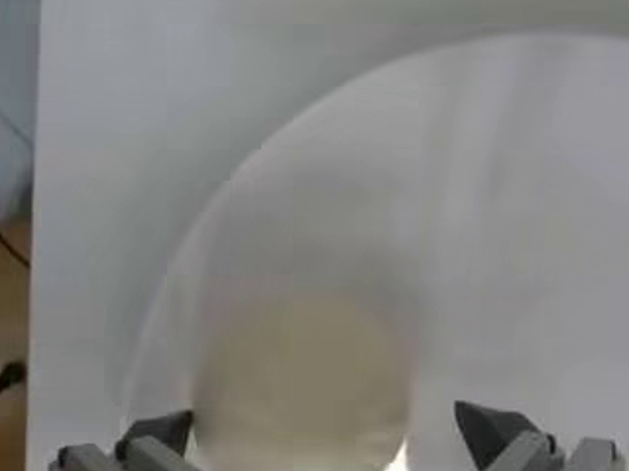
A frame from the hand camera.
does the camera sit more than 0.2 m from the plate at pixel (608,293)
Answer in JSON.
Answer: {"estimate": true}
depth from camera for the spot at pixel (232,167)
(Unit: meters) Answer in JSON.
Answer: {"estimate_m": 0.254}
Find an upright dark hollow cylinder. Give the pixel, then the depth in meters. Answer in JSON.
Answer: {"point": null, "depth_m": null}
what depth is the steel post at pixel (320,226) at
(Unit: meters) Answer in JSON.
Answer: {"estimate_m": null}
